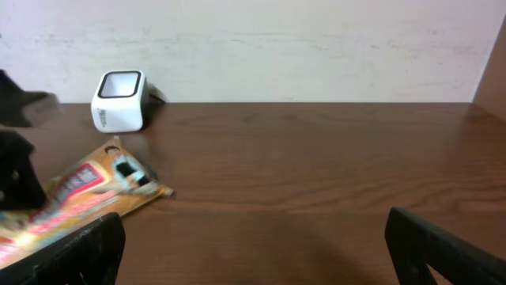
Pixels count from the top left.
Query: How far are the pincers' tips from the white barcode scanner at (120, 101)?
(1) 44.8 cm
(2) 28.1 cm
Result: 1
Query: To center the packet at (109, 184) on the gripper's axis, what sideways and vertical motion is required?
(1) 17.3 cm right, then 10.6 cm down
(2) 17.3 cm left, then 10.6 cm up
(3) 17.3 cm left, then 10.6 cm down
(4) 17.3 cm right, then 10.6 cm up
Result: 3
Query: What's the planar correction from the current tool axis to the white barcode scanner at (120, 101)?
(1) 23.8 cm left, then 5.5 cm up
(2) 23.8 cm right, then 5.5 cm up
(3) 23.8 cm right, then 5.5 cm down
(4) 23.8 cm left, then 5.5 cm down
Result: 4
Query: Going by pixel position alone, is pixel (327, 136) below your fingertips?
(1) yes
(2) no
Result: 2
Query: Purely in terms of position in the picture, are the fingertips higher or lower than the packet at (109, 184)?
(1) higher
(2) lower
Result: 2
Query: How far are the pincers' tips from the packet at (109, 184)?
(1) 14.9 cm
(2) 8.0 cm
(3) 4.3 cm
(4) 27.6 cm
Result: 4
